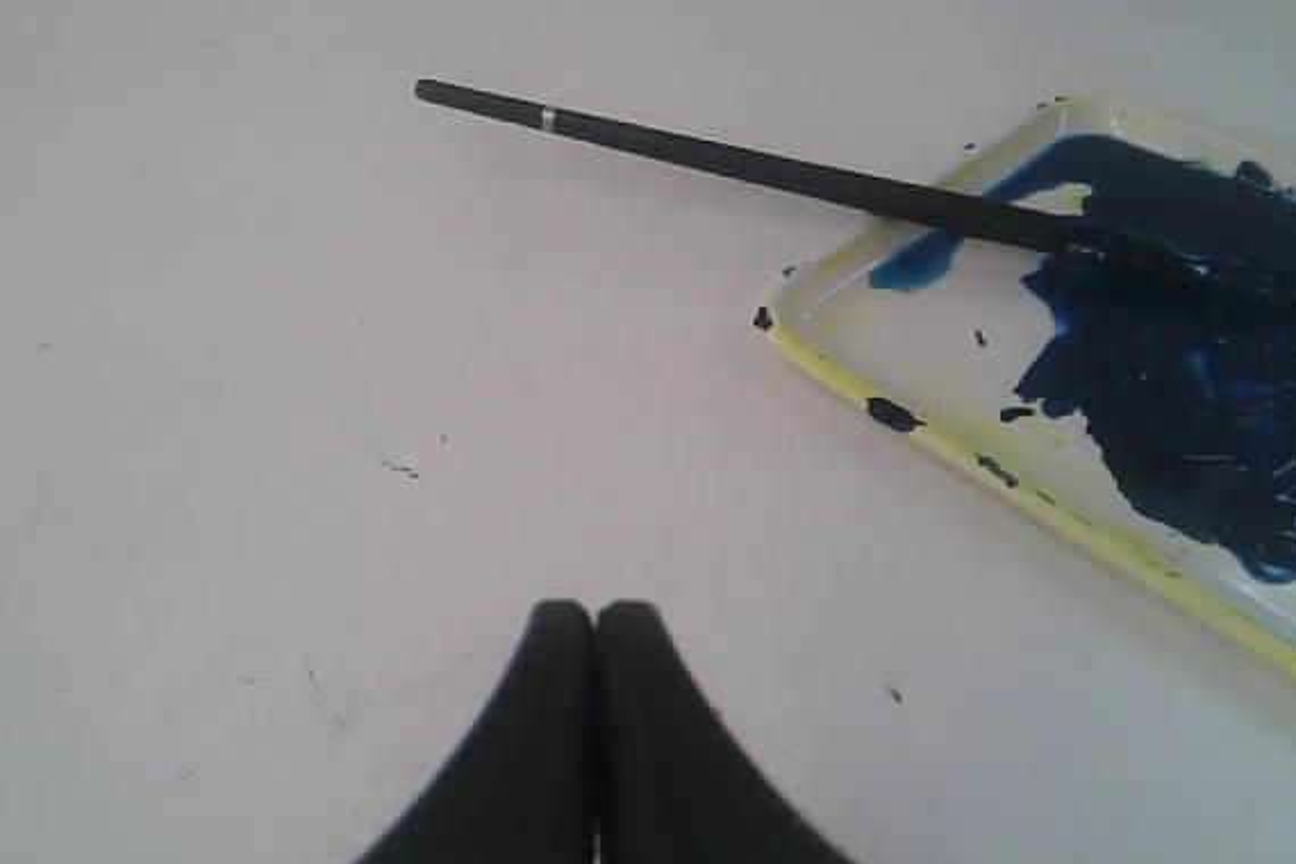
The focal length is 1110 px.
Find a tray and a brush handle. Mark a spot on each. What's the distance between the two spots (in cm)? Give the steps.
Tray: at (933, 355), depth ~ 33.6 cm
Brush handle: at (937, 208), depth ~ 37.2 cm
Gap in the image plane ~ 5.1 cm
Depth gap = 37.2 - 33.6 = 3.6 cm
Straight-line distance = sqrt(gap in the image plane**2 + depth gap**2) = sqrt(5.1**2 + 3.6**2) = 6.2 cm
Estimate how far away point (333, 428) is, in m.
0.339
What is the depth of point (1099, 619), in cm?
26.8
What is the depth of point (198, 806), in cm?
25.2
